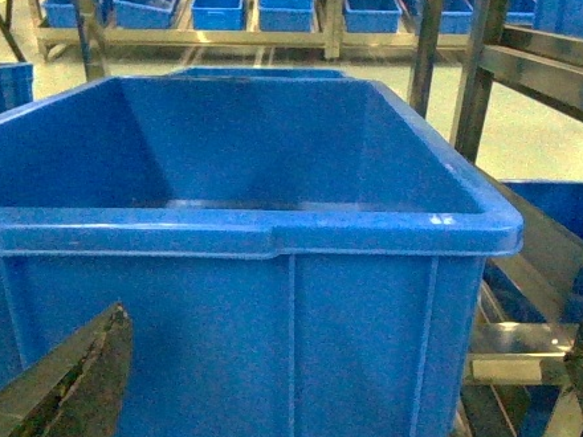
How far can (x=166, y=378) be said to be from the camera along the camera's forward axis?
27.7cm

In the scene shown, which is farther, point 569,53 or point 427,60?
point 427,60

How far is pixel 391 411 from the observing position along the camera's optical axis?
0.290m

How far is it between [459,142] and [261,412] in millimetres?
913

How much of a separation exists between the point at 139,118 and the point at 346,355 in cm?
52.0

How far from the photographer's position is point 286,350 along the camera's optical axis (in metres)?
0.270

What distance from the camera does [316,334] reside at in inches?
10.46

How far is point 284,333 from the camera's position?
26.5cm

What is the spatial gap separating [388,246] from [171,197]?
1.776 feet

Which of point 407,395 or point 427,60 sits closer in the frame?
point 407,395

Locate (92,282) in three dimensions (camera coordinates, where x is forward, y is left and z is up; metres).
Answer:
(0.250, 0.093, -0.030)

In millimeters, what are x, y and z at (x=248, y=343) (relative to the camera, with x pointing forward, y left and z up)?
(267, 21, -63)

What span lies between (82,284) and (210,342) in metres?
0.067

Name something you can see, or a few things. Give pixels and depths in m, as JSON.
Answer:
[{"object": "large blue bin", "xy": [202, 326], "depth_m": 0.262}]

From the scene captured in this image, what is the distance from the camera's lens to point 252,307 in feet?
0.844

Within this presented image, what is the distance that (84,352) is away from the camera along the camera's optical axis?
84 millimetres

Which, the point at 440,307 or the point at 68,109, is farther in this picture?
the point at 68,109

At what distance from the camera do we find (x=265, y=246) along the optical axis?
0.230 metres
